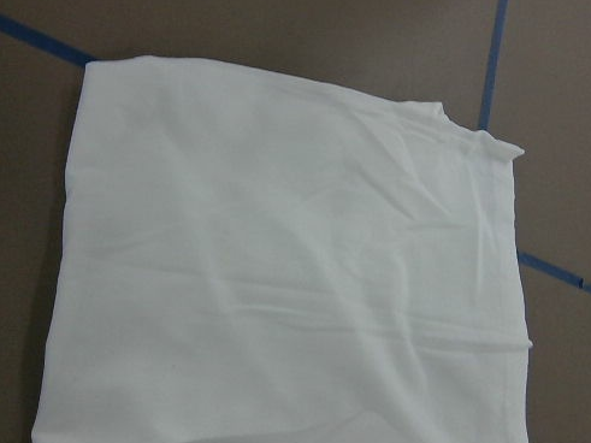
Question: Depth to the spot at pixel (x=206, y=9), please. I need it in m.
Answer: about 0.400 m

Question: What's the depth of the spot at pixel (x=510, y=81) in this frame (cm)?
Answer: about 50.0 cm

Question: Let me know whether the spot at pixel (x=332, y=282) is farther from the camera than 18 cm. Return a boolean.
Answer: true

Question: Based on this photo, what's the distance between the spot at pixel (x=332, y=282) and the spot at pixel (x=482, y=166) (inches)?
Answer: about 6.8 in

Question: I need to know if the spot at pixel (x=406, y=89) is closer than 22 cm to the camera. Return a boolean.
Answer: false

